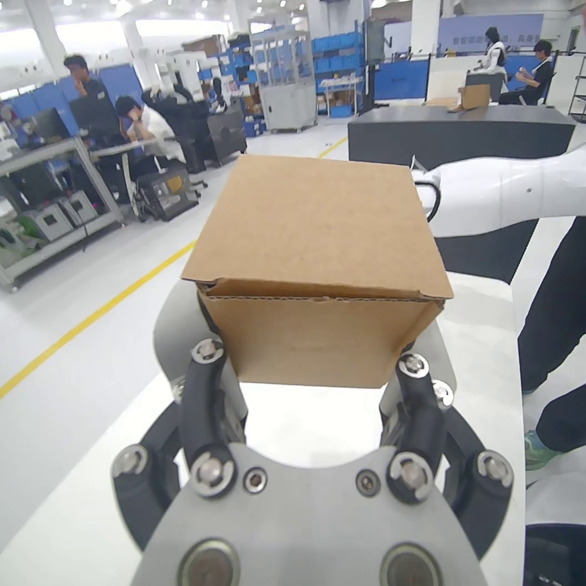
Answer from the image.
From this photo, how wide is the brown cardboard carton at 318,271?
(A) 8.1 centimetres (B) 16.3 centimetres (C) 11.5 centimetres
(A)
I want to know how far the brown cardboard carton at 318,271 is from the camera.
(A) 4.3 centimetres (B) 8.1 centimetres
(B)
